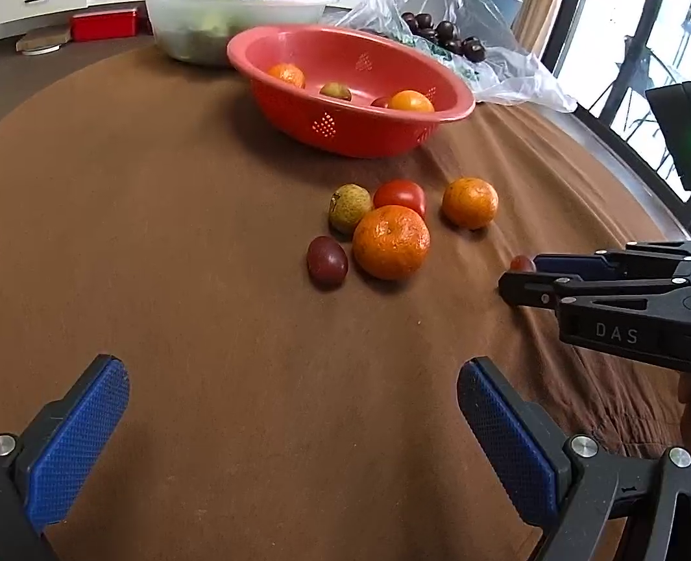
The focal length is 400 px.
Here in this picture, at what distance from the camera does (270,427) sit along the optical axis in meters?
0.15

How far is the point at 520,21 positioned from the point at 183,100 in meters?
2.58

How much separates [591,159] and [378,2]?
327mm

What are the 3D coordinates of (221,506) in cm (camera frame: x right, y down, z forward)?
(-4.1, 8.2, 12.3)

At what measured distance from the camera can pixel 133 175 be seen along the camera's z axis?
0.22 metres

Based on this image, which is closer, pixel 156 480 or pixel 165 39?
pixel 156 480

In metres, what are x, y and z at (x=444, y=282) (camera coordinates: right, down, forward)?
(0.055, 0.002, 0.221)

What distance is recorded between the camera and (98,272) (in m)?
0.17

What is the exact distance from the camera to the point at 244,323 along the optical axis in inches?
6.92

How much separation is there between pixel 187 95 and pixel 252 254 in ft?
0.64

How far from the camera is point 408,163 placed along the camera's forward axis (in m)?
0.30

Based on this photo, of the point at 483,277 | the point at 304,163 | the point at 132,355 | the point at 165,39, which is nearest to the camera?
the point at 132,355

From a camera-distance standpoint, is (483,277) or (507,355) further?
(483,277)

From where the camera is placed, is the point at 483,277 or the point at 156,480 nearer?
the point at 156,480

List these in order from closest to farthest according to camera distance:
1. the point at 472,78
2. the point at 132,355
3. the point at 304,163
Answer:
the point at 132,355 < the point at 304,163 < the point at 472,78

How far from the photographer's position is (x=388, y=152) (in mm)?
276

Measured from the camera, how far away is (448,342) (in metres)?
0.20

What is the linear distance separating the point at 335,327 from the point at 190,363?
6.7 cm

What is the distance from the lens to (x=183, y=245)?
19.6cm

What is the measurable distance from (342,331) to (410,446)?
0.203 feet

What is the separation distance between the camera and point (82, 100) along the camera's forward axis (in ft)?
0.88

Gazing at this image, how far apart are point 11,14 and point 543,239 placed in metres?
2.17

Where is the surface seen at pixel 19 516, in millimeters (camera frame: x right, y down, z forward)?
(-52, 42, 41)
